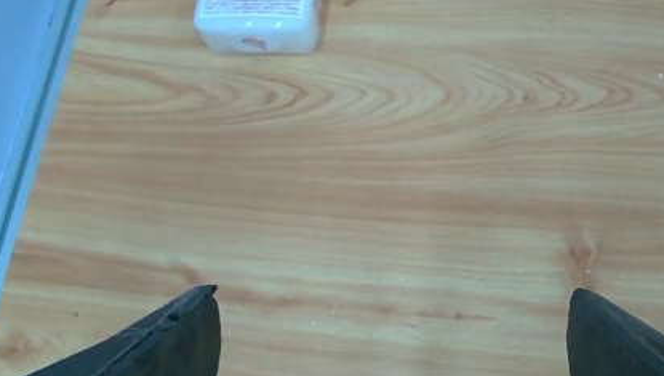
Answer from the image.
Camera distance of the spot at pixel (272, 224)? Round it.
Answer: 15 inches
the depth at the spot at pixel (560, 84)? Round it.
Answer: 15 inches
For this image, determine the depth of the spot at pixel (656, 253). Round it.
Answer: 13 inches
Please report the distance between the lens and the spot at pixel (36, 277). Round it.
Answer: 16 inches
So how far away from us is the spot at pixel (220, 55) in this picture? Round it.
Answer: 17 inches
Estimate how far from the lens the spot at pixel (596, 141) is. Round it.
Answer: 14 inches
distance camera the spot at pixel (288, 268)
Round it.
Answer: 15 inches
